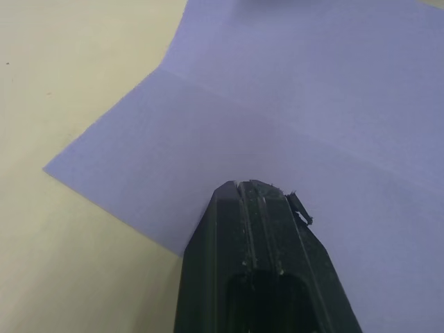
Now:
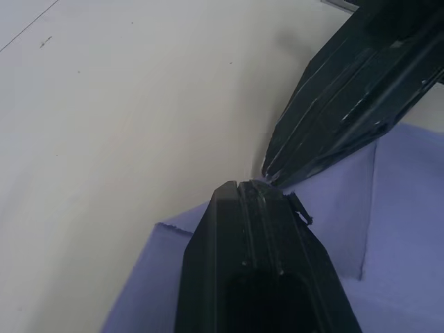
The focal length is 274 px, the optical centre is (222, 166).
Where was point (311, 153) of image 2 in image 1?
moved
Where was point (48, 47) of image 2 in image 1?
out of view
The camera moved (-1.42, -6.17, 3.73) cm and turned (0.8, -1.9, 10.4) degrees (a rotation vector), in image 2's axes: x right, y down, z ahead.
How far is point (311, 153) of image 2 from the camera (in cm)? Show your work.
In image 1: it moved, so can't triangulate
Depth by eye ≈ 8.0 cm
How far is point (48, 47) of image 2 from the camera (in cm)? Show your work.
In image 1: out of view, so can't triangulate
Depth by eye ≈ 14.3 cm
